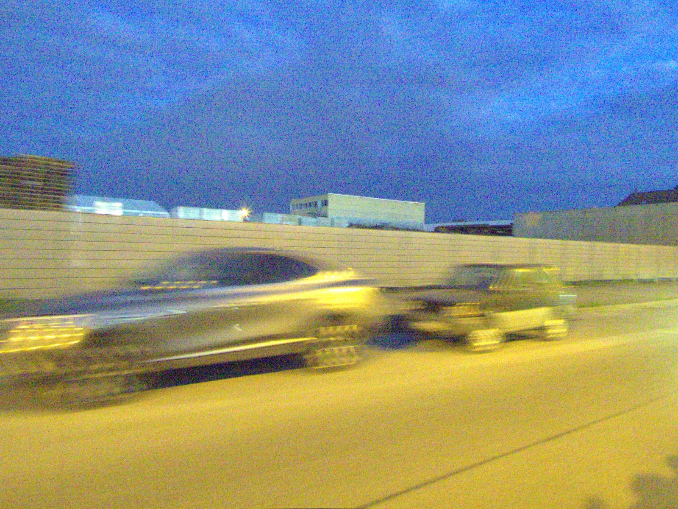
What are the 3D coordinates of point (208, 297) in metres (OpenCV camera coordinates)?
(-1.42, 0.44, 4.46)

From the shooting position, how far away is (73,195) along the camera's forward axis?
50.5 feet

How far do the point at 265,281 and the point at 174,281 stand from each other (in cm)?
104

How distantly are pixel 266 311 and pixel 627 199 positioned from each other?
257 ft

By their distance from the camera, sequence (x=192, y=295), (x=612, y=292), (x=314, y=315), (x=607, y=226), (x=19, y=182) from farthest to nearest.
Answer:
(x=607, y=226) → (x=612, y=292) → (x=19, y=182) → (x=314, y=315) → (x=192, y=295)

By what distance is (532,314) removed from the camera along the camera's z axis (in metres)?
7.62

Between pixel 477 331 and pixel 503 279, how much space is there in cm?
109

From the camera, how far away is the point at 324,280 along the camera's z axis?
5.34m

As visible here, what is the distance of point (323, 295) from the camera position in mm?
5254

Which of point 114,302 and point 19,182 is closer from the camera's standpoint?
point 114,302

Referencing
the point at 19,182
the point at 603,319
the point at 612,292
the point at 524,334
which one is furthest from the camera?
the point at 612,292

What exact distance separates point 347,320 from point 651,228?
41.2m

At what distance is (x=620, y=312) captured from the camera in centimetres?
1211

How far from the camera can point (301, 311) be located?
16.7 ft

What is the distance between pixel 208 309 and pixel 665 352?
7.14m

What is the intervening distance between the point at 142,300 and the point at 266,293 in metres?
1.35

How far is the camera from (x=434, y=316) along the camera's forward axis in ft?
22.8

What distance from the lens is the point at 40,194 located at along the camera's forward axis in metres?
14.8

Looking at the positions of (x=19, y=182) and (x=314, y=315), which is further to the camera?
(x=19, y=182)

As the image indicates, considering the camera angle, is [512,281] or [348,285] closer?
[348,285]

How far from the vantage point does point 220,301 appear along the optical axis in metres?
4.50

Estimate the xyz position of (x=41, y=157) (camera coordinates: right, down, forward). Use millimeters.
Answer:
(-10773, -3389, 14654)

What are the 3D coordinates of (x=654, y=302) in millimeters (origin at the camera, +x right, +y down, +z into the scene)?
(11039, 1630, 15187)
